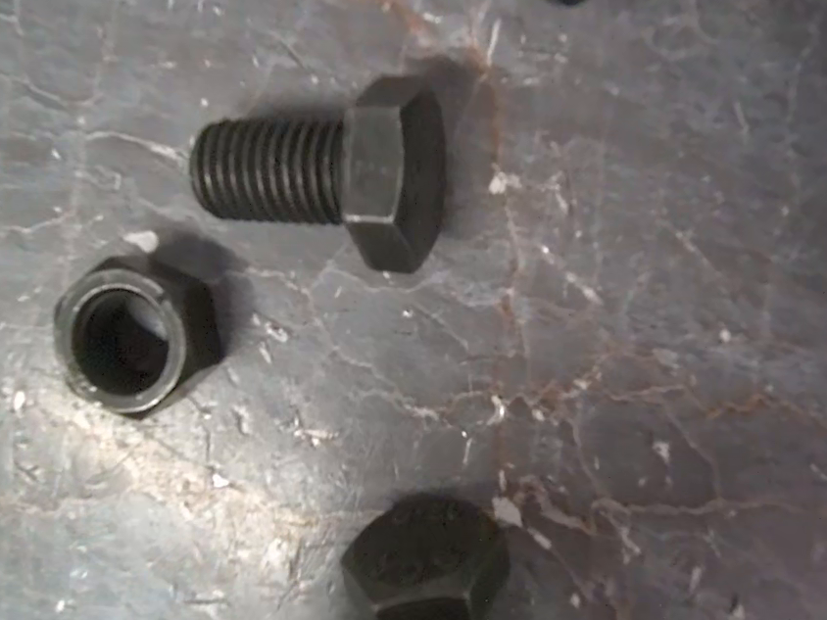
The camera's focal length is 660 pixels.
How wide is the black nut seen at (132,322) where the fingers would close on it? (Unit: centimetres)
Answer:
2.4 centimetres
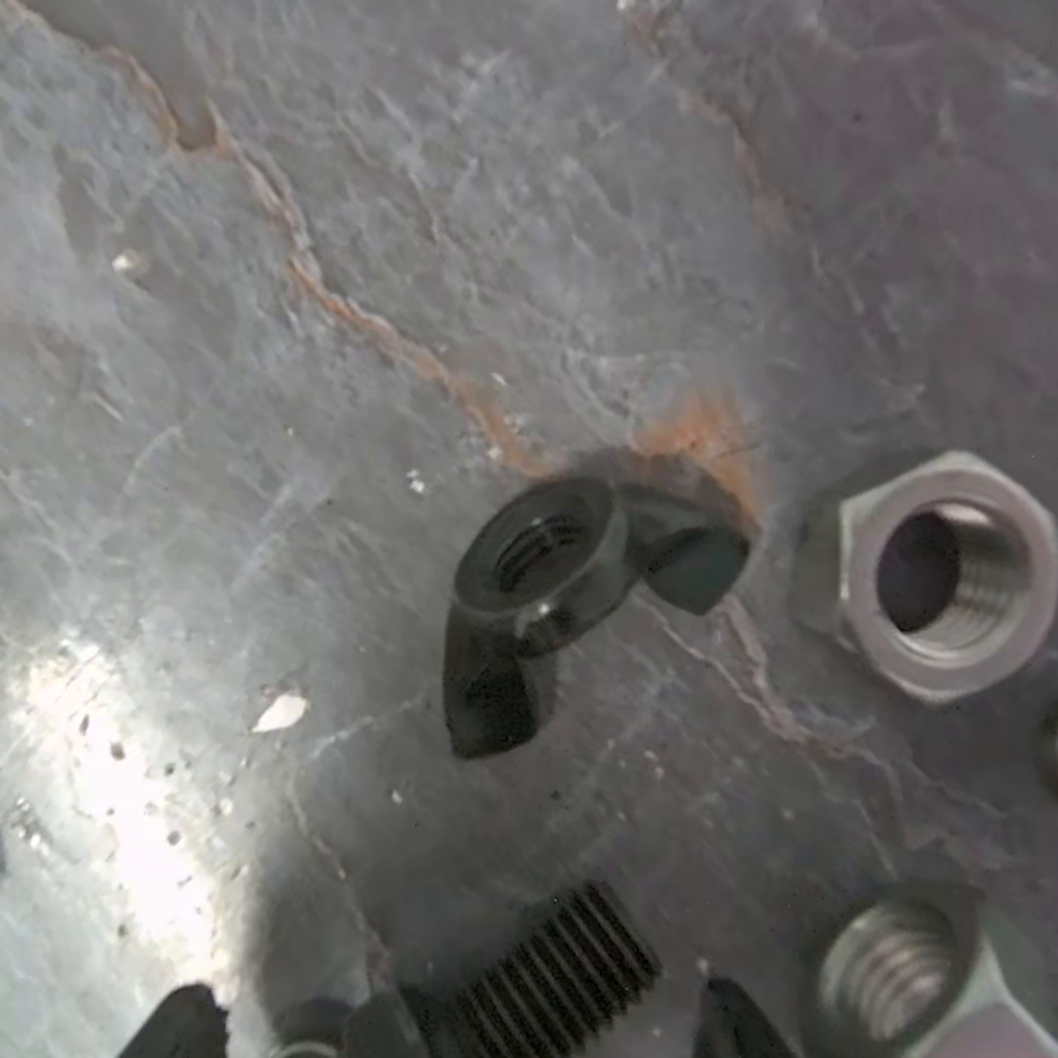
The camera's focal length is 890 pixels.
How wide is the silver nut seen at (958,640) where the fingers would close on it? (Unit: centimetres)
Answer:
2.7 centimetres
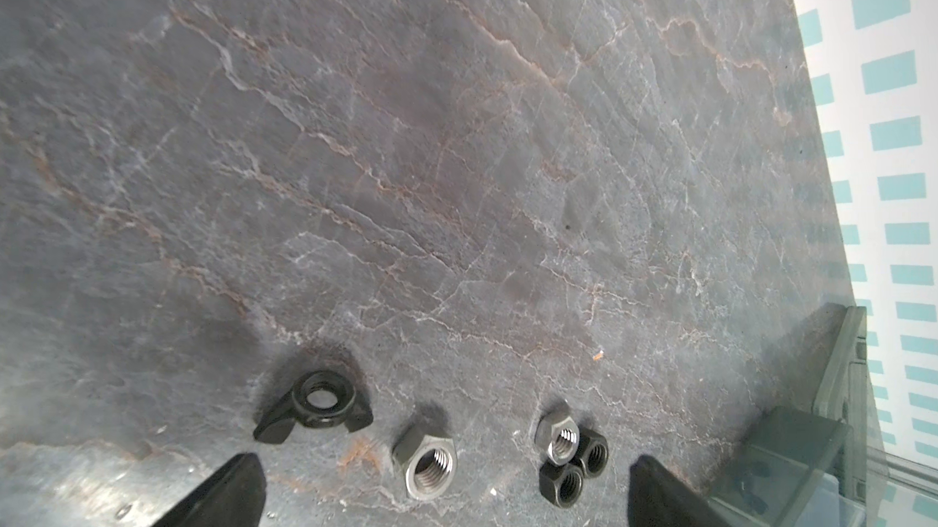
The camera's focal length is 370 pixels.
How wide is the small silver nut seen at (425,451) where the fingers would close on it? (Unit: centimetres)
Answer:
2.3 centimetres
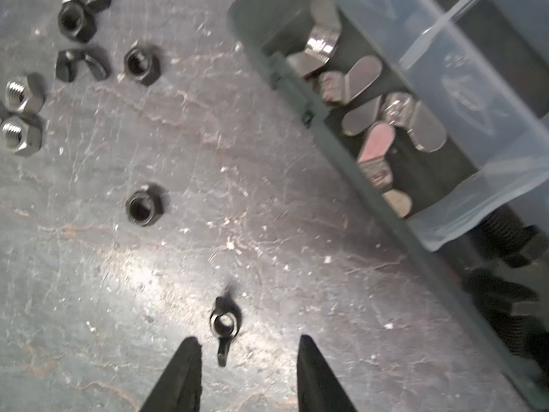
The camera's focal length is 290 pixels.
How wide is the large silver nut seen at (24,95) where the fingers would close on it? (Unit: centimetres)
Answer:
2.7 centimetres
